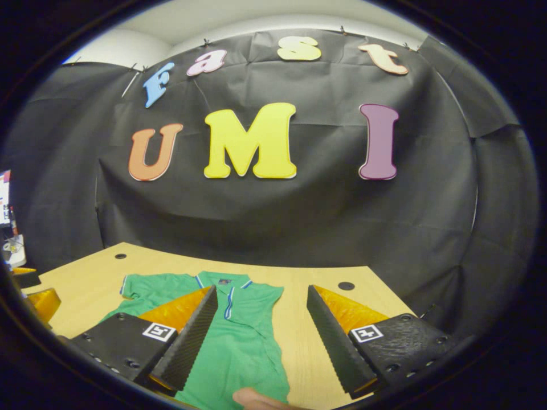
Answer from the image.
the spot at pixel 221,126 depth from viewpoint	608 mm.
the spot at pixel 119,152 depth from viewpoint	637 mm.
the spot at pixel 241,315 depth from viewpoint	339 mm.
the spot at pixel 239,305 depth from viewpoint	376 mm.
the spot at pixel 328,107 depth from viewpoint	523 mm.
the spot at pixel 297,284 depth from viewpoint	499 mm.
